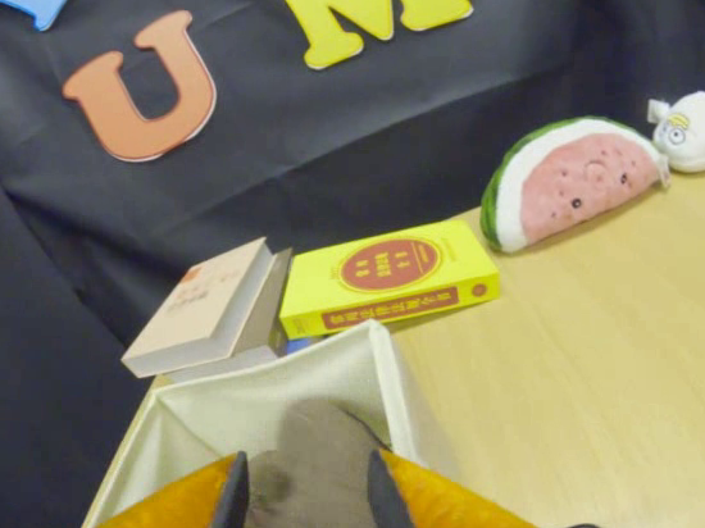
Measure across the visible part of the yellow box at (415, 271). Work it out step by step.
Actual size ≈ 25.9 cm
Opposite edges: (282, 302), (488, 255)
Apparent size = √((488 − 282)² + (302 − 255)²) = 211 px
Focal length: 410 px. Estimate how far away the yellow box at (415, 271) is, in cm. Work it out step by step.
Distance from the camera = focal length × actual size ÷ apparent size = 410 × 25.9 ÷ 211 = 50.3 cm
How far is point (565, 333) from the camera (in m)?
0.346
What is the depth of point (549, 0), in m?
0.542
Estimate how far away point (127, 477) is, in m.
0.220
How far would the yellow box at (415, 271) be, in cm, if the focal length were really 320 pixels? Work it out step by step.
Distance from the camera = focal length × actual size ÷ apparent size = 320 × 25.9 ÷ 211 = 39.3 cm
